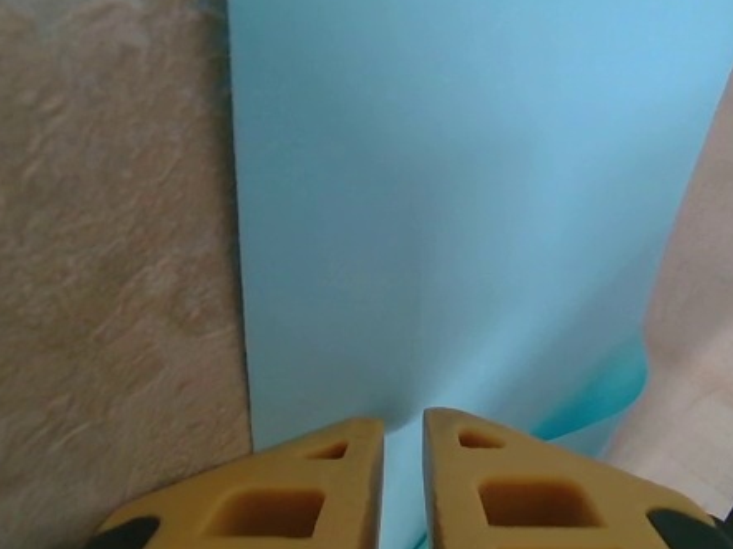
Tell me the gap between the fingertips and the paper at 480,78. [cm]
5.3 centimeters
